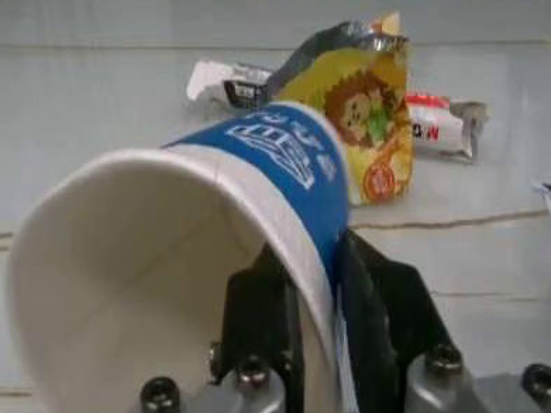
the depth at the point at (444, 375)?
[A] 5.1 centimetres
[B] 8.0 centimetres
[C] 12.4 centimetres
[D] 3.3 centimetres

[B] 8.0 centimetres

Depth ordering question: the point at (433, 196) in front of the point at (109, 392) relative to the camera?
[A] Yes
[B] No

[B] No

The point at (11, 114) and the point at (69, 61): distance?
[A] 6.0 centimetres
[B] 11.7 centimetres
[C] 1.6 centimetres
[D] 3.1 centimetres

[B] 11.7 centimetres

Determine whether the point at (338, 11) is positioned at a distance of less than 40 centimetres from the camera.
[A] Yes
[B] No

[B] No

